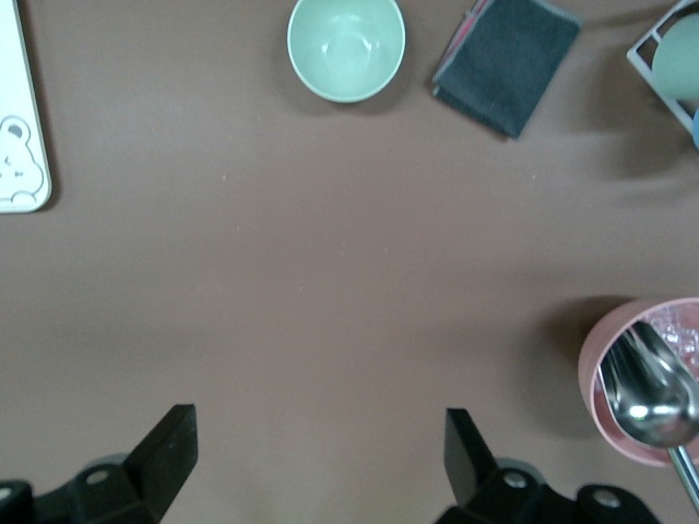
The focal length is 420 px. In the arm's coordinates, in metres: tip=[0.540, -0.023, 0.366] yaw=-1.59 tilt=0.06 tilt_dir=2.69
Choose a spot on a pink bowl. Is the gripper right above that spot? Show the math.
Pink bowl: pixel (617, 321)
Where the gripper would land: (348, 261)
Error right in the image ≈ 0.296 m
Error up in the image ≈ -0.058 m
Image right, in the arm's axes = (cos(yaw), sin(yaw)) = (cos(-1.59), sin(-1.59)) = (-0.019, -1.000)
Image up, in the arm's axes = (-sin(yaw), cos(yaw)) = (1.000, -0.019)
Move = error right * image right + error up * image up = 0.296 * (-0.019, -1.000) + (-0.058) * (1.000, -0.019) = (-0.064, -0.295) m
Goal = tip + move = (0.540, -0.023) + (-0.064, -0.295) = (0.476, -0.318) m
Distance to move = sqrt((-0.064)^2 + (-0.295)^2) = 0.302 m
Lined up (within 0.02 m)? 0.302 >= 0.02, so no
